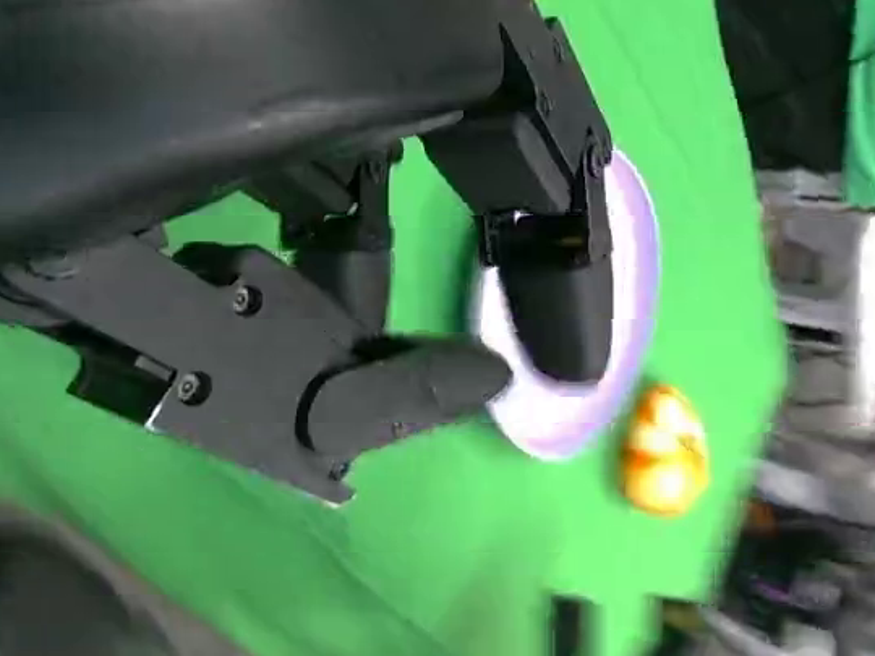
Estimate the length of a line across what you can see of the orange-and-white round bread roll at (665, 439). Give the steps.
Physical span: about 10.2 cm
Edge pixels: (665, 387), (665, 514)
Span in the image = 514 - 387 = 127 px
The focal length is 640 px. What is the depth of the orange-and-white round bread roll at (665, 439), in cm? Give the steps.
Distance from the camera = focal length * physical span / span in the image = 640 * 10.2 / 127 = 51.4 cm
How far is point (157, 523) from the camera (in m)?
0.221
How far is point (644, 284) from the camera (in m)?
0.474
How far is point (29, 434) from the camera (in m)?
0.188
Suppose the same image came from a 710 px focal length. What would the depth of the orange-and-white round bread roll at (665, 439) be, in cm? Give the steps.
Distance from the camera = focal length * physical span / span in the image = 710 * 10.2 / 127 = 57.0 cm
